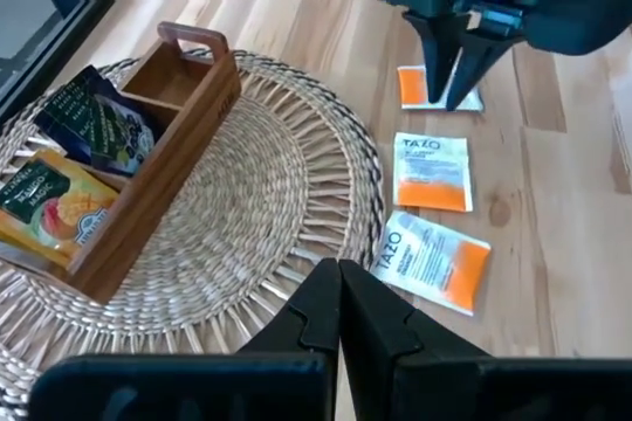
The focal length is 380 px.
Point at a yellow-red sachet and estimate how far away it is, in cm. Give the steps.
Pixel: (43, 205)
Edge pixels: (21, 244), (79, 164)
Span in pixels = √((79 - 21)² + (244 - 164)²) = 99 px
True span ≈ 6.6 cm
Distance from the camera = focal length × true span / span in pixels = 380 × 6.6 / 99 = 25.3 cm
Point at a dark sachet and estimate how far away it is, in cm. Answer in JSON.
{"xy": [96, 117], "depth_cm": 27.6}
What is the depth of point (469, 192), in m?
0.32
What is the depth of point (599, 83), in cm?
38.2
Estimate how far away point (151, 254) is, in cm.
29.8
